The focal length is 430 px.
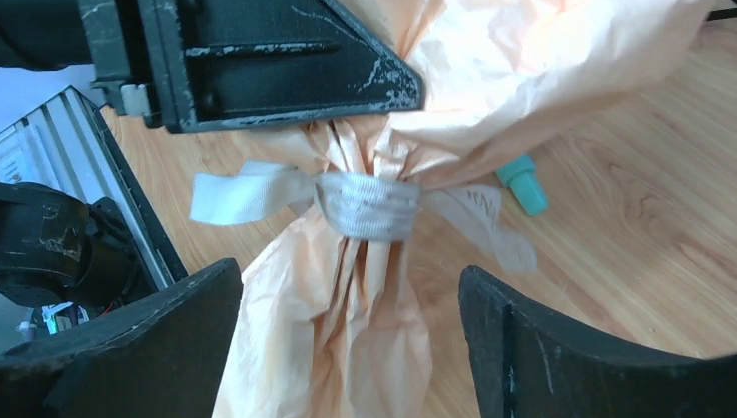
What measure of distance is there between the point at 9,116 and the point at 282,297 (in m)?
0.61

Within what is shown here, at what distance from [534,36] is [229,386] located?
17.5cm

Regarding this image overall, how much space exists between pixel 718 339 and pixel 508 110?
306 mm

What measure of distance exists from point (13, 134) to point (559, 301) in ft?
2.26

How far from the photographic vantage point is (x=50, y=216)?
0.33 meters

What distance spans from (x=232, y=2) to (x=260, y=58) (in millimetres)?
19

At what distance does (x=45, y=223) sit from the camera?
0.33m

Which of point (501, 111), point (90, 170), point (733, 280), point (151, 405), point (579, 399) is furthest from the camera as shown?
point (90, 170)

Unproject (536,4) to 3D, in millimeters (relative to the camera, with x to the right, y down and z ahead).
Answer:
(58, -70, 148)

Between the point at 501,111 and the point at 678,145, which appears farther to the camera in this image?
the point at 678,145

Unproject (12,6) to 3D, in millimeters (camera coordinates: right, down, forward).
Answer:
(-107, -61, 128)

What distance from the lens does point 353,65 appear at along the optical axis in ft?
0.49

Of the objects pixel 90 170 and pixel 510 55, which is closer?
pixel 510 55

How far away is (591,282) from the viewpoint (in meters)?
0.35

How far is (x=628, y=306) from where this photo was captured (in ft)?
1.11

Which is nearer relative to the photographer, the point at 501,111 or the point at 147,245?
the point at 501,111

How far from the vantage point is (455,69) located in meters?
0.15

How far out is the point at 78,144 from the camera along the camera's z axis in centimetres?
53.3

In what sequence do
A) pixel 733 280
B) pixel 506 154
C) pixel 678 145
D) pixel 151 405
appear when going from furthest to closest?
pixel 678 145 > pixel 733 280 > pixel 506 154 > pixel 151 405

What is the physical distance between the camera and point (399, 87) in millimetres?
153

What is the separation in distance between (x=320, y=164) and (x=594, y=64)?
10.1 centimetres

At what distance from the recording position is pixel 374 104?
0.503ft

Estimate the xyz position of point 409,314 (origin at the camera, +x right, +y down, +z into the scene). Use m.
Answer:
(0.018, 0.045, 0.184)
